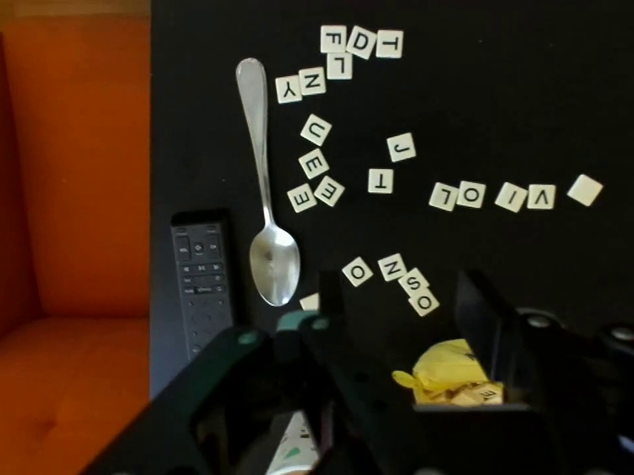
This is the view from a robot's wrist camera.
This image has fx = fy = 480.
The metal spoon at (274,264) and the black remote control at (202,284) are 0.062 m apart.
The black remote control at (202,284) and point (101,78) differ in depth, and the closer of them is the black remote control at (202,284).
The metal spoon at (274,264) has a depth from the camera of 0.398 m.
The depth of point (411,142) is 0.377 m.
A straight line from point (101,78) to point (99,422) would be 0.544 m long.
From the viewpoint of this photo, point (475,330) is 0.151 m away.
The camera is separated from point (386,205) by 0.389 m.
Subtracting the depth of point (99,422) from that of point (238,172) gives -0.293 m.
